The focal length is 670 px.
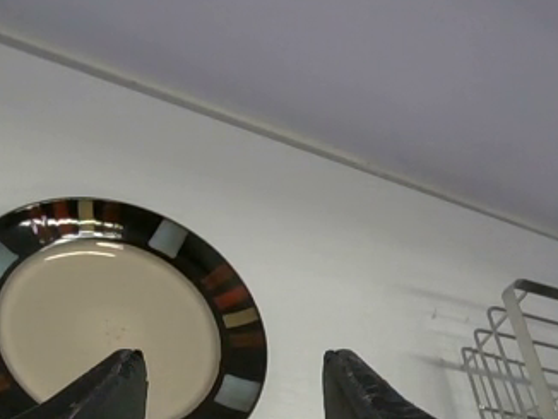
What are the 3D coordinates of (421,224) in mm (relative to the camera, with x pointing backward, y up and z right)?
(-776, -19, 163)

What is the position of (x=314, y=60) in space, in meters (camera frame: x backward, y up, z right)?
(-0.728, 0.155, 0.036)

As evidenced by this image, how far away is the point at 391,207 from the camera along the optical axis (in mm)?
770

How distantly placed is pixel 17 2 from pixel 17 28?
0.025 metres

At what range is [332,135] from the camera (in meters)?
0.797

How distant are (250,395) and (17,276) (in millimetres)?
179

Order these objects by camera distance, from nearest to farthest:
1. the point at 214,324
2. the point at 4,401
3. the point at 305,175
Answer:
the point at 4,401 < the point at 214,324 < the point at 305,175

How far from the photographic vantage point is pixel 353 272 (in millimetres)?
656

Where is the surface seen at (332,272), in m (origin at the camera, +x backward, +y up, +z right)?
(-0.642, -0.061, 0.051)

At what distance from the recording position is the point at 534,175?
85.4 cm

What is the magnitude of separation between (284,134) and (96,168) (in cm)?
25.4

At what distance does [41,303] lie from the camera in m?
0.438

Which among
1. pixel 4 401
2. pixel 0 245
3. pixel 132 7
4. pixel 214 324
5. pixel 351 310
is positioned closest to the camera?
pixel 4 401

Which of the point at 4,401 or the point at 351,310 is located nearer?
the point at 4,401

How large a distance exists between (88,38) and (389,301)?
15.80 inches

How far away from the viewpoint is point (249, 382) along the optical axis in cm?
45.8

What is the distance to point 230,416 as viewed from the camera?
43.2 centimetres

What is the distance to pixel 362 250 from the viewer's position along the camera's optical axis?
2.259ft

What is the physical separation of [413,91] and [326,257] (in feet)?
0.751

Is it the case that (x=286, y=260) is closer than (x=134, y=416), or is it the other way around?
(x=134, y=416)

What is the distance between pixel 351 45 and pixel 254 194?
0.189 meters

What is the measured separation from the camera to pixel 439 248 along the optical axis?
29.82 inches

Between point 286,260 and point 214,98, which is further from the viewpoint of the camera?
point 214,98
